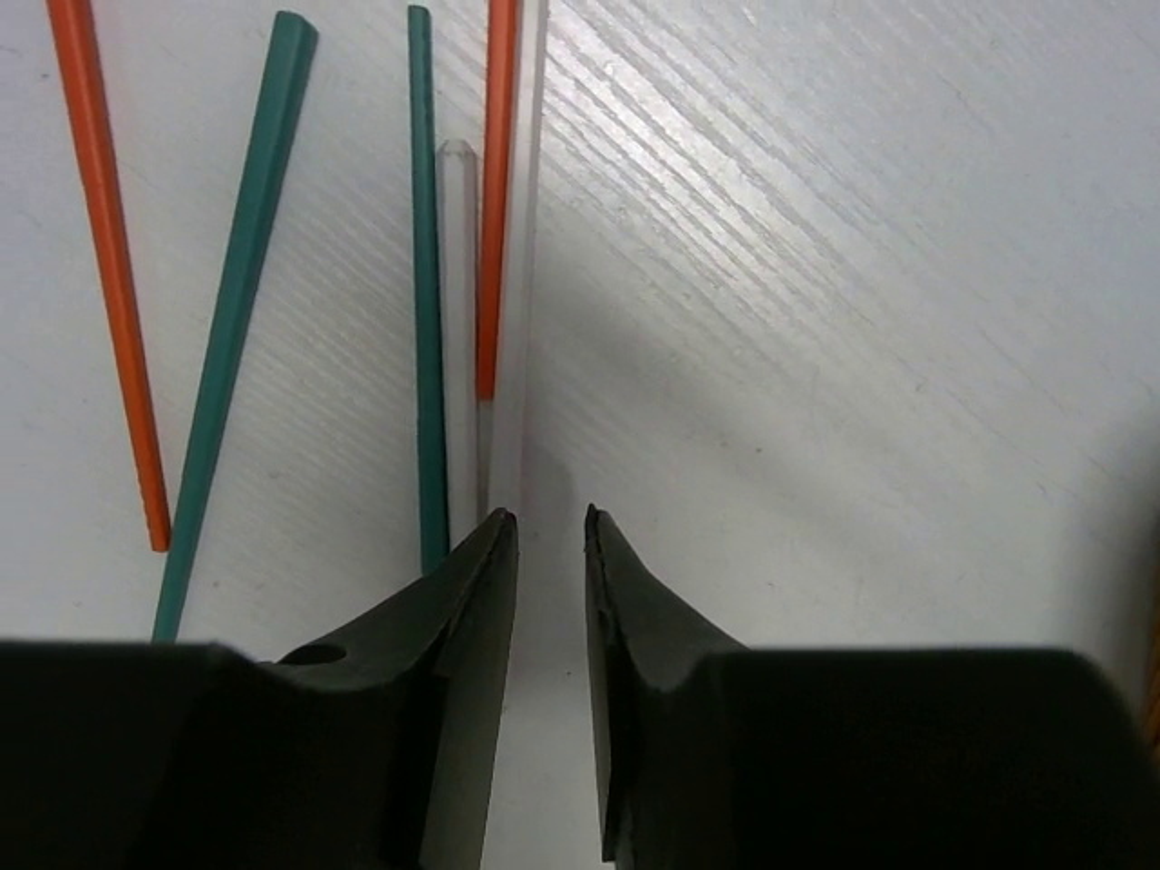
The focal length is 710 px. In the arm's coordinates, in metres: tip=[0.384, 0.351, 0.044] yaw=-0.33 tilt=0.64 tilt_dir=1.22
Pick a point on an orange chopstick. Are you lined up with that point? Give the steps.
Orange chopstick: at (115, 249)
Going straight down, the gripper lands at: (553, 489)
Gap right in the image: about -0.095 m
Gap up in the image: about 0.055 m
Image right, in the arm's axes = (cos(yaw), sin(yaw)) = (cos(-0.33), sin(-0.33)) = (0.946, -0.324)
Image up, in the arm's axes = (-sin(yaw), cos(yaw)) = (0.324, 0.946)
Move = gap right * image right + gap up * image up = -0.095 * (0.946, -0.324) + 0.055 * (0.324, 0.946) = (-0.072, 0.083) m
Goal = tip + move = (0.384, 0.351) + (-0.072, 0.083) = (0.312, 0.434) m
Length of the move = sqrt((-0.072)^2 + 0.083^2) = 0.110 m
Lined up (within 0.02 m)? 0.110 >= 0.02, so no
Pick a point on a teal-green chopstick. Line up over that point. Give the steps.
Teal-green chopstick: at (292, 40)
Going straight down, the gripper lands at: (553, 489)
Gap right in the image: about -0.052 m
Gap up in the image: about 0.095 m
Image right, in the arm's axes = (cos(yaw), sin(yaw)) = (cos(-0.33), sin(-0.33)) = (0.946, -0.324)
Image up, in the arm's axes = (-sin(yaw), cos(yaw)) = (0.324, 0.946)
Move = gap right * image right + gap up * image up = -0.052 * (0.946, -0.324) + 0.095 * (0.324, 0.946) = (-0.018, 0.107) m
Goal = tip + move = (0.384, 0.351) + (-0.018, 0.107) = (0.366, 0.458) m
Length of the move = sqrt((-0.018)^2 + 0.107^2) = 0.109 m
Lined up to begin with (within 0.02 m)? 0.109 >= 0.02, so no
